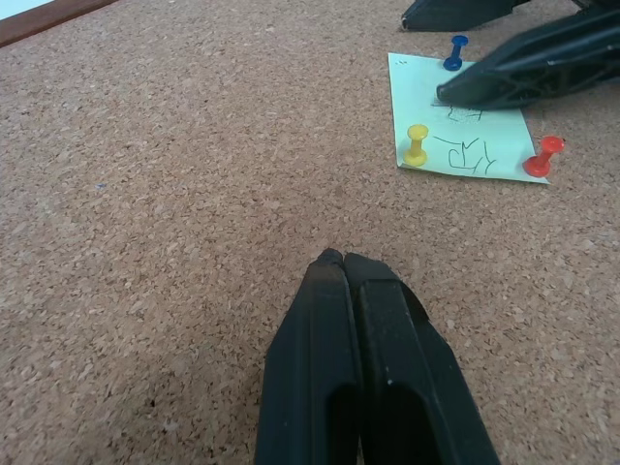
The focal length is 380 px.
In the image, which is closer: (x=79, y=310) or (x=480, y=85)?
(x=79, y=310)

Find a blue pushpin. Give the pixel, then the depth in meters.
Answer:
(454, 52), 0.161 meters

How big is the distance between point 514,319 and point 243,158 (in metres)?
0.095

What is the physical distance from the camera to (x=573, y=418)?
86 millimetres

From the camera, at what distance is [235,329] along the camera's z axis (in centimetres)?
9.6

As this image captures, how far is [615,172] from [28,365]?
187 millimetres

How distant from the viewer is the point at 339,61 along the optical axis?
0.166m

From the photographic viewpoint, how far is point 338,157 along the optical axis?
13.2 centimetres

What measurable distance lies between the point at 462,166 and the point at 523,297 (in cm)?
5.0

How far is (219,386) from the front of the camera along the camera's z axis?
0.290 ft

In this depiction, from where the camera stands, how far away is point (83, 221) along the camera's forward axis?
0.113 meters

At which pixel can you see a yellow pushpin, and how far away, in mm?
(417, 145), 126 mm

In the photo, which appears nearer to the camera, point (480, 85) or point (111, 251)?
point (111, 251)

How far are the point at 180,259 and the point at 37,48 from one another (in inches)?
5.29

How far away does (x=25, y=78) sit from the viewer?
0.500 feet

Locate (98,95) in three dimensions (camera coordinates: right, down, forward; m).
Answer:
(-0.083, -0.055, 0.148)

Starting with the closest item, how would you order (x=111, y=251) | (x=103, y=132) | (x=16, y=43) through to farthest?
(x=111, y=251) → (x=103, y=132) → (x=16, y=43)

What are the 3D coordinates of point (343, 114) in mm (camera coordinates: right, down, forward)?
(13, -46, 145)

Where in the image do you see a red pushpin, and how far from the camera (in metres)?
[545, 157], 0.125 metres

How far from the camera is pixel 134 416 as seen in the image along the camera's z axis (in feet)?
0.276
